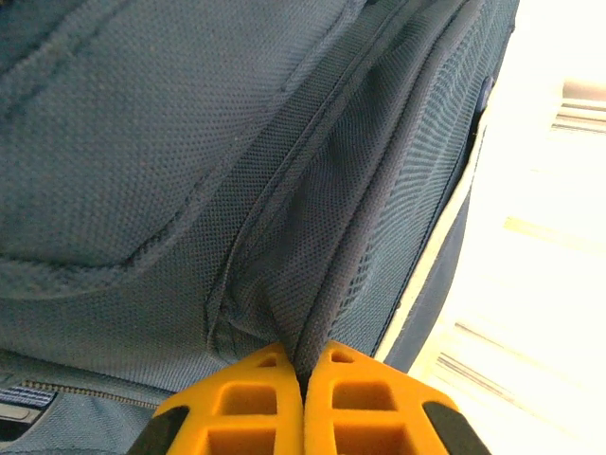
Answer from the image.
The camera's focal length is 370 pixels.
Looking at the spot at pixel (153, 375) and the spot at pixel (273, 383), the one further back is the spot at pixel (153, 375).
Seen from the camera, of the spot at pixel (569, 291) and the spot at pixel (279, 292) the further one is the spot at pixel (569, 291).
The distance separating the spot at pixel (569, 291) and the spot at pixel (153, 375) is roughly 0.737m.
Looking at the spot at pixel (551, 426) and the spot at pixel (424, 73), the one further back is the spot at pixel (551, 426).
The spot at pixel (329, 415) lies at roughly 0.060m from the camera.
